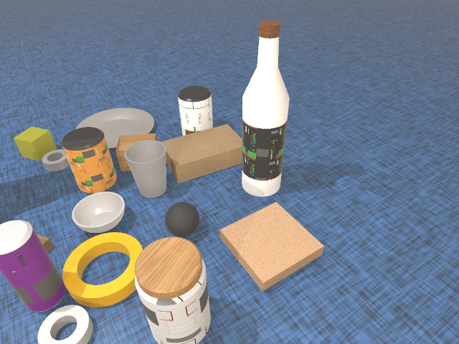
Q: Estimate depth: the box seen at (203, 153).
A: 66.8 centimeters
Q: Let me know whether the bottle seen at (265, 117) is farther from the camera than 20 centimeters. Reply YES or NO.
A: YES
Q: Could you estimate how far the surface at (120, 139) is from the camera?
A: 69.4 centimeters
Q: How far is the cube seen at (35, 143) located from the ball seen at (182, 218)?
A: 40.8 centimeters
Q: Give me the range from the camera to the surface at (215, 319).
A: 44.7 centimeters
Q: From the camera, how far is the ball seen at (182, 218)?
A: 52.4 centimeters
Q: Estimate the distance from the camera to the cube seen at (35, 143).
A: 70.9 centimeters
